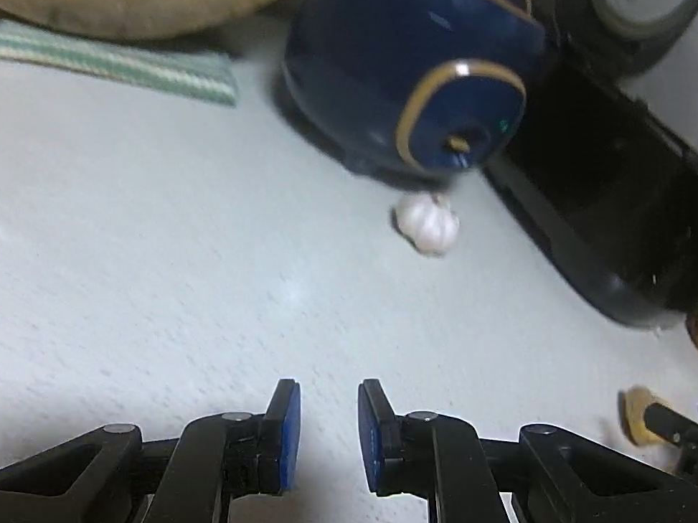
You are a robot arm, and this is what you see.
Input: Panning which way, left or right, would be sensible if you want the striped cloth @ 201,75 centred in the shot?
a) right b) left
Output: b) left
Input: To tow the striped cloth @ 201,75 further from the centre of the photo, which side of it should the rope be tied to, left or right?
a) right b) left
Output: b) left
Input: A slot cut to match the width of the blue pot @ 409,62 is used for the garlic bulb. Is the slot too wide or too narrow for it?
a) too narrow b) too wide
Output: b) too wide
